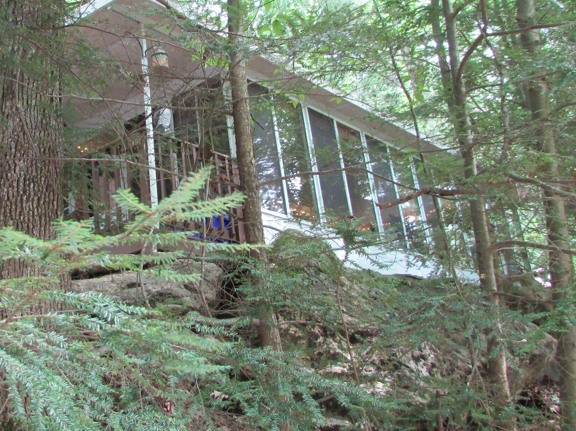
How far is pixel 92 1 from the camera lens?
5.80 meters

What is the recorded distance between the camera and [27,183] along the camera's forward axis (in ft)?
16.0

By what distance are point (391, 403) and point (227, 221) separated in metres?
4.10

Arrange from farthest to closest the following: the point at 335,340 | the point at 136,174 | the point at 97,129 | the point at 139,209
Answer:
the point at 136,174 → the point at 97,129 → the point at 335,340 → the point at 139,209

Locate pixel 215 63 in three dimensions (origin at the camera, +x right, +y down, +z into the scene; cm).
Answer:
(-62, -129, 509)

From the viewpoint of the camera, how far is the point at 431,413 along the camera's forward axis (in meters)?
4.65

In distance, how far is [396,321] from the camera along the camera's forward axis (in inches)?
182

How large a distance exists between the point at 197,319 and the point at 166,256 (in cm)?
98

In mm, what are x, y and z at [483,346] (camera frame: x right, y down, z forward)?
(1469, 989, 5060)

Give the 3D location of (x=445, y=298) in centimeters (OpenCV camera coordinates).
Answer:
(108, 57, 456)

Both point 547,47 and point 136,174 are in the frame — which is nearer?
point 547,47

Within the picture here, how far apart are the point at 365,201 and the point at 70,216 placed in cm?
629

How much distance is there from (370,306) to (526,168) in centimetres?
189

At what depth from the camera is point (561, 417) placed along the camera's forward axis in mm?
5042

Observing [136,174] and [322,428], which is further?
[136,174]

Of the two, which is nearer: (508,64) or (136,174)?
(508,64)

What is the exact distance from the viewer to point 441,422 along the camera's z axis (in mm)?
4724

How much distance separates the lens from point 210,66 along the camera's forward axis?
236 inches

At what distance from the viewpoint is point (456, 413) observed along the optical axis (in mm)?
4818

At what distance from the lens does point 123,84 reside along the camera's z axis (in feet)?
29.9

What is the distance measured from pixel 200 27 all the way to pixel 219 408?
2.75 metres

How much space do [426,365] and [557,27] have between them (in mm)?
3285

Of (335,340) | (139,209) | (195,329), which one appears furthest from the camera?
(335,340)
